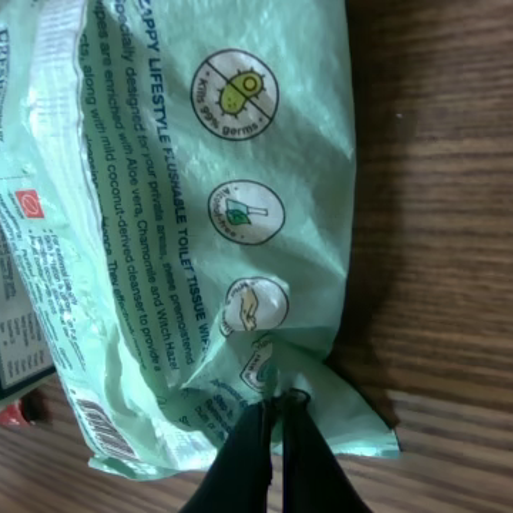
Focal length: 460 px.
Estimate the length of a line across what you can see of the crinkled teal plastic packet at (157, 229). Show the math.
True size ≈ 6.9 cm
Opposite edges: (12, 247), (352, 206)
Apparent size = sqrt((352 - 12)^2 + (247 - 206)^2) = 342 px
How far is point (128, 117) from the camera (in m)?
0.072
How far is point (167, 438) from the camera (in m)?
0.097
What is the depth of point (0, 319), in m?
0.126
